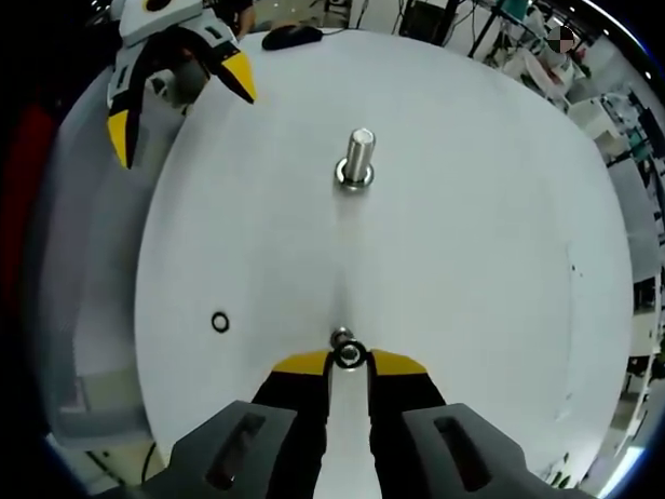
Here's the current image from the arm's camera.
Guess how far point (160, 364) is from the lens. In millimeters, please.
165 millimeters

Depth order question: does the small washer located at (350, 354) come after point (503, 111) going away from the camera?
nope

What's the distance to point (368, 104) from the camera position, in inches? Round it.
10 inches

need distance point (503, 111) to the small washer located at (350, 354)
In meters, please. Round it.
0.45 meters

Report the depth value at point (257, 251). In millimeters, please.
195 millimeters

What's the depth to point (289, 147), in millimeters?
222 millimeters

